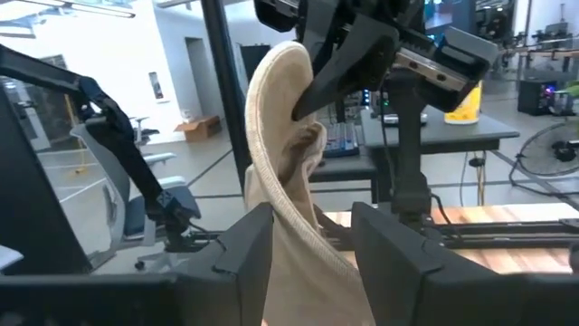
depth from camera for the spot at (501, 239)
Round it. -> about 0.64 m
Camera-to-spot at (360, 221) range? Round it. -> about 0.10 m
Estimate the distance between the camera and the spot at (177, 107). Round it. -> about 5.55 m
